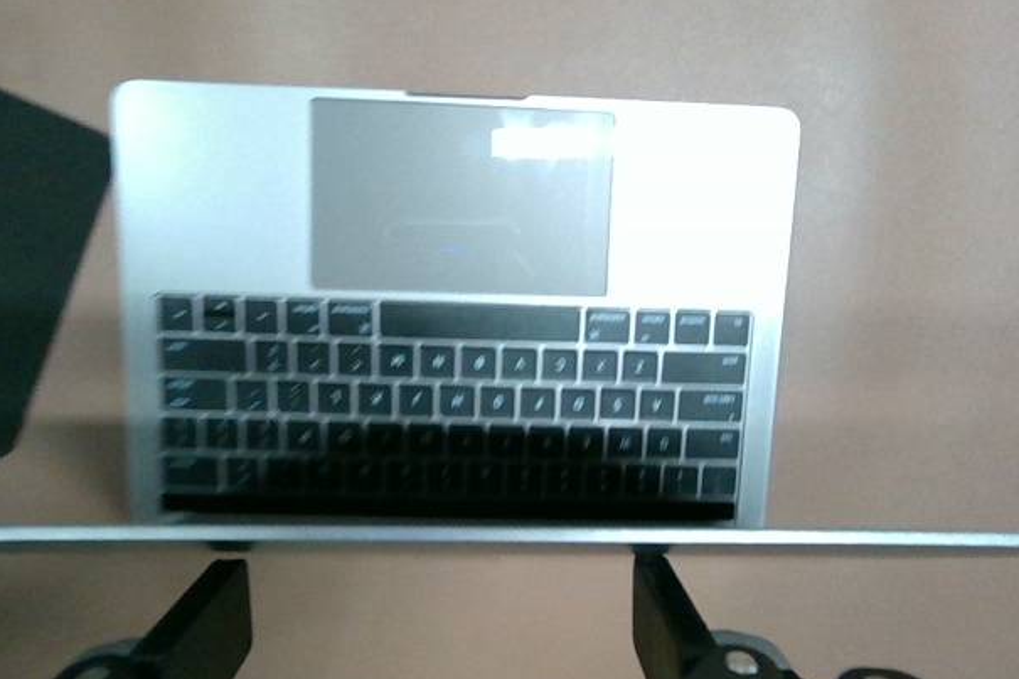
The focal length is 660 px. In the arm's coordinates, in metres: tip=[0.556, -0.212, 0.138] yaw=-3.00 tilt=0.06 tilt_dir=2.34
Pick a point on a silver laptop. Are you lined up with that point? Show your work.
Silver laptop: pixel (425, 309)
Going straight down, the gripper lands at: (452, 415)
Gap right in the image ≈ -0.011 m
Gap up in the image ≈ 0.050 m
Image right, in the arm's axes = (cos(yaw), sin(yaw)) = (cos(-3.00), sin(-3.00)) = (-0.990, -0.141)
Image up, in the arm's axes = (-sin(yaw), cos(yaw)) = (0.141, -0.990)
Move = gap right × image right + gap up × image up = -0.011 × (-0.990, -0.141) + 0.050 × (0.141, -0.990) = (0.018, -0.048) m
New position = tip + move = (0.556, -0.212) + (0.018, -0.048) = (0.574, -0.260) m
Distance to move = √(0.018² + (-0.048)²) = 0.051 m
Lined up (within 0.02 m)? 0.051 ≥ 0.02, so no
